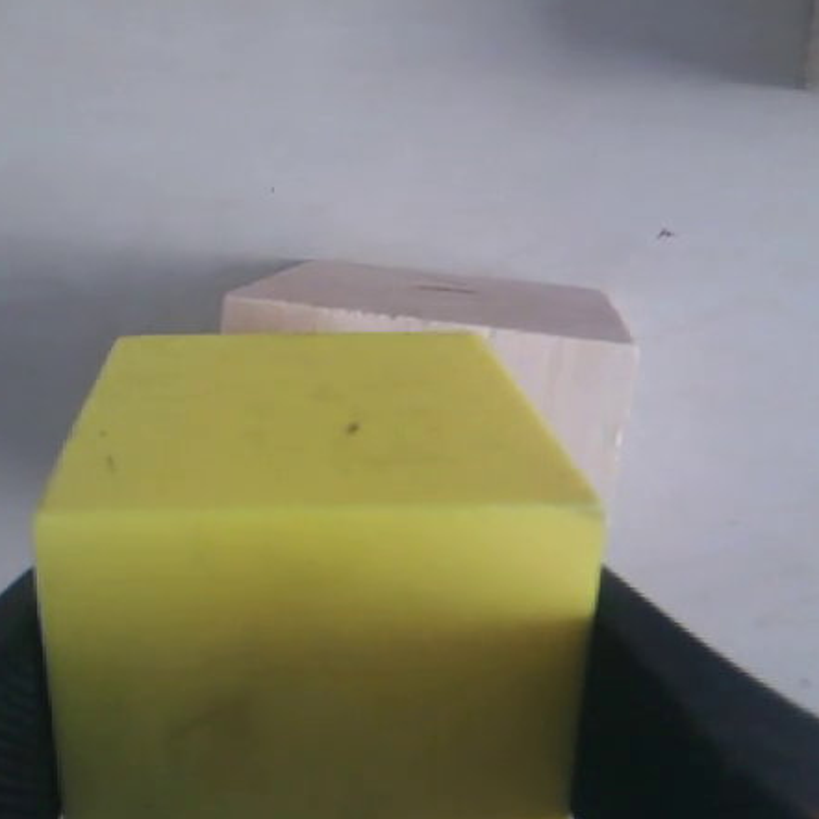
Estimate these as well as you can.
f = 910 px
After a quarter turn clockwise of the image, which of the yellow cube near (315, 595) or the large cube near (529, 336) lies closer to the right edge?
the large cube
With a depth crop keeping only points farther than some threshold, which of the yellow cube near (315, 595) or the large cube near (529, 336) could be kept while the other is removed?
the large cube
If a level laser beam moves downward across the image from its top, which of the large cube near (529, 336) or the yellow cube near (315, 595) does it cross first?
the large cube
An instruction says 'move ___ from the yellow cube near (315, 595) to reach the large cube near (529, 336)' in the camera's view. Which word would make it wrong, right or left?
left
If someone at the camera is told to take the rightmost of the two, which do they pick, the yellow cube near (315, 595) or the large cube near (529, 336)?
the large cube
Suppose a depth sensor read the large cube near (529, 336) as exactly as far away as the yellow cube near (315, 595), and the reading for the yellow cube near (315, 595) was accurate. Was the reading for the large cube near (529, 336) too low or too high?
too low
